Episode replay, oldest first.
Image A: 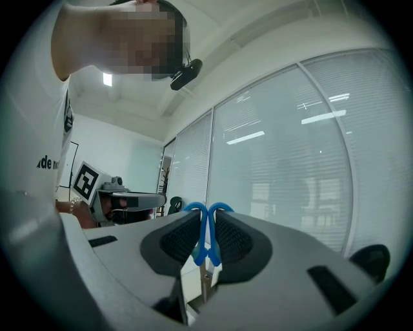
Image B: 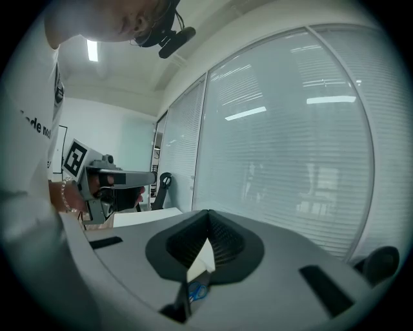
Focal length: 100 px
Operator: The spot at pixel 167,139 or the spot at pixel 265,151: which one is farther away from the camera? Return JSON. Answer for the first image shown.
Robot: {"result": "spot at pixel 167,139"}
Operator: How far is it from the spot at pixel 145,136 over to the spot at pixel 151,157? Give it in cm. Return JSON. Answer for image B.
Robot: {"result_cm": 51}
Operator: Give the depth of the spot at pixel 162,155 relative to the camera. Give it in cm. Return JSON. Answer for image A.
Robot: {"result_cm": 244}
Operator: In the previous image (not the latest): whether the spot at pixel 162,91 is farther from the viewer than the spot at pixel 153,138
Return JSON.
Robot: {"result": false}
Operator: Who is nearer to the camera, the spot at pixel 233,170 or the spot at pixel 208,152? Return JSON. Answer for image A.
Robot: {"result": "spot at pixel 233,170"}
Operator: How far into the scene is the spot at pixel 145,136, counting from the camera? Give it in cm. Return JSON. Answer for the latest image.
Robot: {"result_cm": 202}
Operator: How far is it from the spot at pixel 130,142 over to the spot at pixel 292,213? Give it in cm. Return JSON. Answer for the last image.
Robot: {"result_cm": 266}
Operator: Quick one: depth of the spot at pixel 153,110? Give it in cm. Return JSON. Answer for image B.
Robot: {"result_cm": 210}
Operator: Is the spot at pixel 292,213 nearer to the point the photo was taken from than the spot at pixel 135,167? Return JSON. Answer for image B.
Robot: {"result": true}
